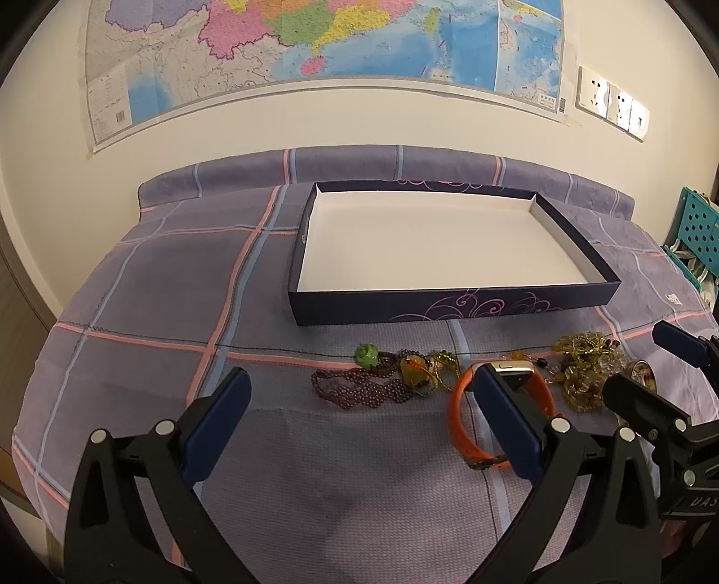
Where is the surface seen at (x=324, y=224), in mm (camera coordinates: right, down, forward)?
(-38, -69, 282)

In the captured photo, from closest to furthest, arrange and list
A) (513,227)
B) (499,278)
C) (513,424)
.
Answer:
(513,424), (499,278), (513,227)

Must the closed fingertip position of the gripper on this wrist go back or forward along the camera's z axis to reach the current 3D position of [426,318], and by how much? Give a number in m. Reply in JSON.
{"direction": "forward", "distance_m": 0.056}

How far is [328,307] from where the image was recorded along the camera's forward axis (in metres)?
0.176

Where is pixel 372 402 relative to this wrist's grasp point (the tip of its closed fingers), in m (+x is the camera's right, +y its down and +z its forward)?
(0.007, 0.028, 0.016)

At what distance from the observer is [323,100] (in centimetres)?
33.4

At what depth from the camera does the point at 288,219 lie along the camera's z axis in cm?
29.2

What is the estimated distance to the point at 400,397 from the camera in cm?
14.9

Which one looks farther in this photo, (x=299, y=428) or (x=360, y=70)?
(x=360, y=70)

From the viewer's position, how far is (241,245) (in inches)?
9.95

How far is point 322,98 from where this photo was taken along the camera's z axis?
0.332 m

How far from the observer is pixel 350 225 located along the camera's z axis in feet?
0.918

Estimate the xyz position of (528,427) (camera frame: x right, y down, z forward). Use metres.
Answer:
(0.050, 0.041, 0.064)

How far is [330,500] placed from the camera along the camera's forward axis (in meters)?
0.105

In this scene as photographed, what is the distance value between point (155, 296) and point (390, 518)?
0.251 metres

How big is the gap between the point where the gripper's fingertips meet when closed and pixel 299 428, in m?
0.052

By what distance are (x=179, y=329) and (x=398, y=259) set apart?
192mm

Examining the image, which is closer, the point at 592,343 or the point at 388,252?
the point at 592,343

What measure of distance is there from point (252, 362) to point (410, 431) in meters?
0.105

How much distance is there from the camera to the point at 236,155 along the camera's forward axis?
0.379m

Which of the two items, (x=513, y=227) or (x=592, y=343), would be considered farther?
(x=513, y=227)

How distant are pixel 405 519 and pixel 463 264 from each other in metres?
0.205

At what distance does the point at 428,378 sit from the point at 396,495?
68 mm

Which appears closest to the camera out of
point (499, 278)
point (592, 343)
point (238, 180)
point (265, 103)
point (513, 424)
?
point (513, 424)

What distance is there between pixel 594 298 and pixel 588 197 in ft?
1.216

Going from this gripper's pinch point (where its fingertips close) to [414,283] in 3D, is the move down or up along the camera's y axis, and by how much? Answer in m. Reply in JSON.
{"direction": "up", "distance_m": 0.041}

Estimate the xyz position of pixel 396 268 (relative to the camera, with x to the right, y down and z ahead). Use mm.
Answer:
(30, -18, 230)
